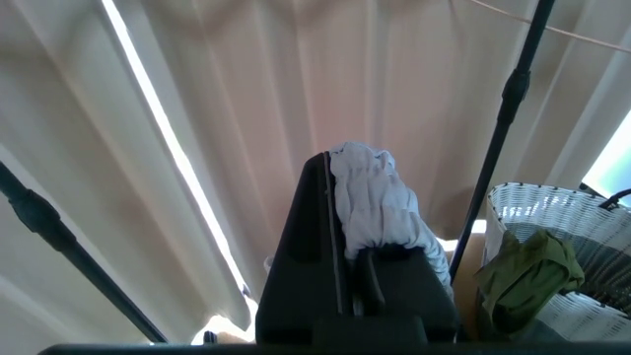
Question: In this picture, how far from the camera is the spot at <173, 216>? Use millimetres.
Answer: About 711 mm from the camera.

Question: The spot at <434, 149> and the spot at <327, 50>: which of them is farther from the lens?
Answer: The spot at <434, 149> lies farther out.

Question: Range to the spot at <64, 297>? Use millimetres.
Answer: Close to 749 mm.

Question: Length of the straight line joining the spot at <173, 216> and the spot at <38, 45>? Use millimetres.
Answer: That's roughly 382 mm.

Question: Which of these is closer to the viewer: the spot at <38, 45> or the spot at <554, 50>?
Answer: Looks like the spot at <38, 45>.

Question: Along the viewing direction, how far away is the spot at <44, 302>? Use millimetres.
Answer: Looks like 735 mm.

